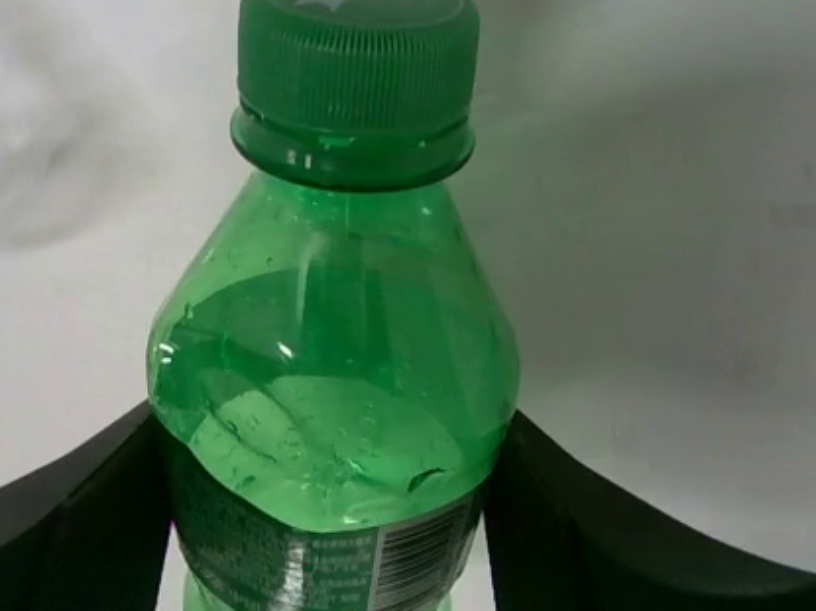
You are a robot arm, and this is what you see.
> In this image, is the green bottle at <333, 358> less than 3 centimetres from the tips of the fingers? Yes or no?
No.
